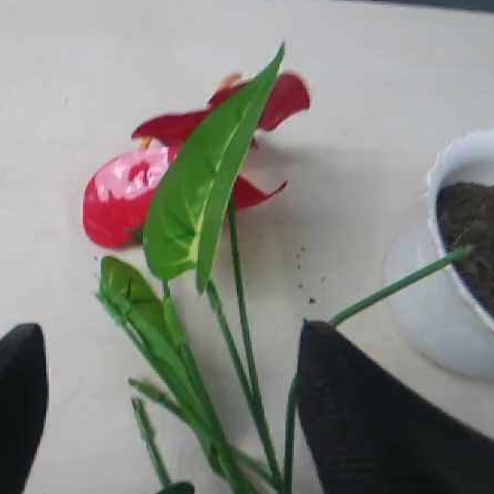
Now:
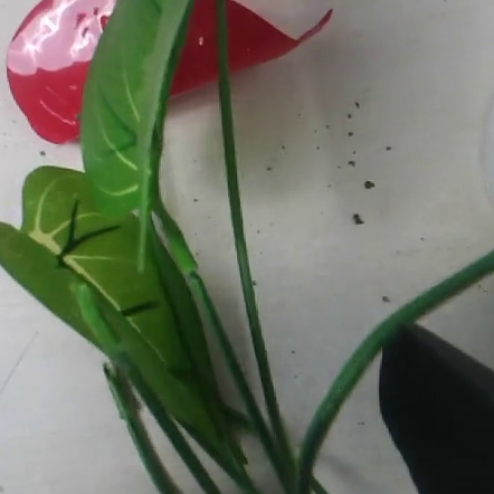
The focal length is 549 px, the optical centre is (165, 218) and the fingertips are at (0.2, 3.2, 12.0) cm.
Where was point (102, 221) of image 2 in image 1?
[145, 293]
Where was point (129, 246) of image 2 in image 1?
[160, 312]
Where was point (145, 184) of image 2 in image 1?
[196, 257]
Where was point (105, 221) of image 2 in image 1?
[147, 294]
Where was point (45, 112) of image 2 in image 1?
[104, 228]
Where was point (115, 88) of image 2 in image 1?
[176, 203]
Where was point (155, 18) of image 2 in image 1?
[207, 168]
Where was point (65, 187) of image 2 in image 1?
[122, 270]
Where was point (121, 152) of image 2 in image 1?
[178, 239]
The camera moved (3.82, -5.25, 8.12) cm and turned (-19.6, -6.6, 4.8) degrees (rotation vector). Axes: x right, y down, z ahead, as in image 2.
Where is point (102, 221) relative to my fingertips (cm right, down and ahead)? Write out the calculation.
In image 1: (145, 293)
Lens distortion: small
With the camera's turn undone = (145, 293) rotated by (19.6, 6.6, -4.8) degrees = (207, 102)
Disparity in y = 102 − 221 = -119 px
Pixels from centre = 102 − 218 = -116 px
Depth = (focal length × move down − pixels from centre × move ahead) ÷ disparity = (549 × (-5.25) − (-116) × 8.12) ÷ (-119) = (-2882.25 − (-941.92)) ÷ (-119) = -1940.33 ÷ (-119) = 16.3 cm
Right of the camera = (x − centre x) × depth ÷ focal length = (102 − 165) × 16.3 ÷ 549 = -1.9 cm
Down from the camera = (y − centre y) × depth ÷ focal length = (221 − 218) × 16.3 ÷ 549 = 0.1 cm
Offset = (right, down, depth) − fingertips = (-1.9, 0.1, 16.3) − (0.2, 3.2, 12.0) = (-2.1, -3.1, 4.3) cm
Would closing now pinch that exact spot? no
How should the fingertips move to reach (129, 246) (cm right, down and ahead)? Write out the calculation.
In image 1: (160, 312)
Lens distortion: small
With the camera's turn undone = (160, 312) rotated by (19.6, 6.6, -4.8) degrees = (224, 120)
Disparity in y = 120 − 246 = -126 px
Pixels from centre = 120 − 218 = -98 px
Depth = (focal length × move down − pixels from centre × move ahead) ÷ disparity = (549 × (-5.25) − (-98) × 8.12) ÷ (-126) = (-2882.25 − (-795.76)) ÷ (-126) = -2086.49 ÷ (-126) = 16.6 cm
Right of the camera = (x − centre x) × depth ÷ focal length = (129 − 165) × 16.6 ÷ 549 = -1.1 cm
Down from the camera = (y − centre y) × depth ÷ focal length = (246 − 218) × 16.6 ÷ 549 = 0.8 cm
Offset = (right, down, depth) − fingertips = (-1.1, 0.8, 16.6) − (0.2, 3.2, 12.0) = (-1.3, -2.4, 4.6) cm
Would closing now pinch that exact spot? no
